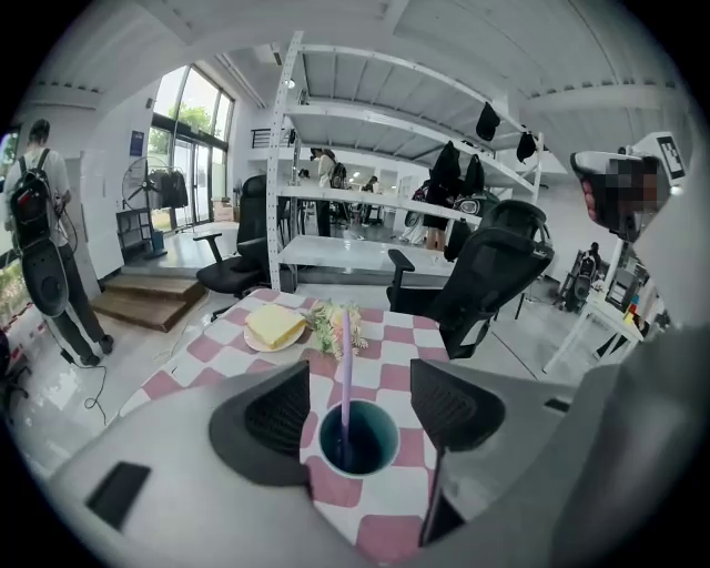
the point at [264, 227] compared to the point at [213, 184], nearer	point at [264, 227]
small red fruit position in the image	small red fruit not visible
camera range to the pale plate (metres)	0.32
